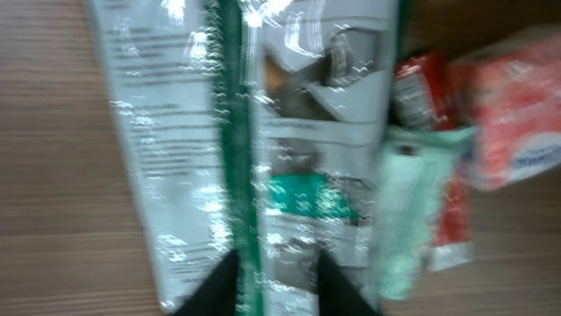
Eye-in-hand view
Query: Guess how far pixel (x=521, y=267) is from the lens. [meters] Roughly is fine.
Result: 0.22 m
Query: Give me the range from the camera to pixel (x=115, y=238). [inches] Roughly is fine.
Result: 7 in
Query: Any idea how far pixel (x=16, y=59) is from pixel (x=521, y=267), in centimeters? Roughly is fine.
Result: 35 cm
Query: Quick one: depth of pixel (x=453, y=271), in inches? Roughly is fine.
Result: 8 in
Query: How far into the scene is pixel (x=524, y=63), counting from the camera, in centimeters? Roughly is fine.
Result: 13 cm
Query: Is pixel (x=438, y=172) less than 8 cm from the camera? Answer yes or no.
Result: No
